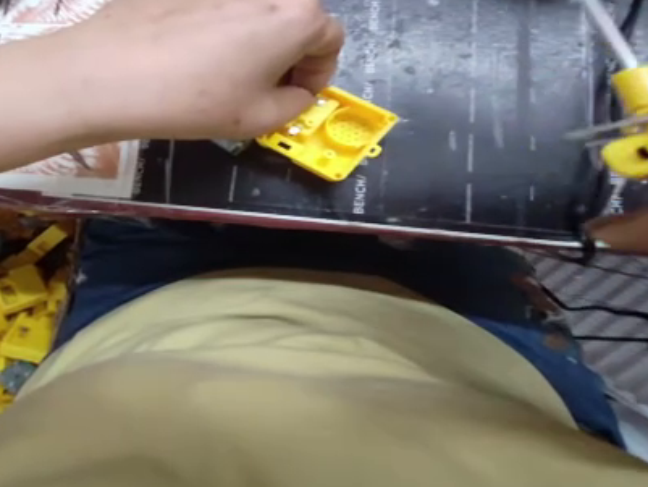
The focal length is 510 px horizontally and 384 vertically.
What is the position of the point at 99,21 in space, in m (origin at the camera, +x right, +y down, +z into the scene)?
(-0.062, -0.082, 0.122)

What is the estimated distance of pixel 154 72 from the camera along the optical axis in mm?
121

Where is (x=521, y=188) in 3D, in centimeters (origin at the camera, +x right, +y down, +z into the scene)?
(8.3, -3.4, 25.1)

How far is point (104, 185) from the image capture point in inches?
9.07

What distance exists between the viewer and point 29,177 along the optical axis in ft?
0.738

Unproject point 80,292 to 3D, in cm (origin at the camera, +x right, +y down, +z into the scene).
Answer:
(-19.8, 5.7, 42.0)

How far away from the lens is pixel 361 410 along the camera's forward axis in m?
0.212

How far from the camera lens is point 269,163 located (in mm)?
238

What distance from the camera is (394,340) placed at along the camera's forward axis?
12.58 inches

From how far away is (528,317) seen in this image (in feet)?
1.461

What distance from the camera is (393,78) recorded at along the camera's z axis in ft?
0.784

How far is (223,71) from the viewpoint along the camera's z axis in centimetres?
13.2
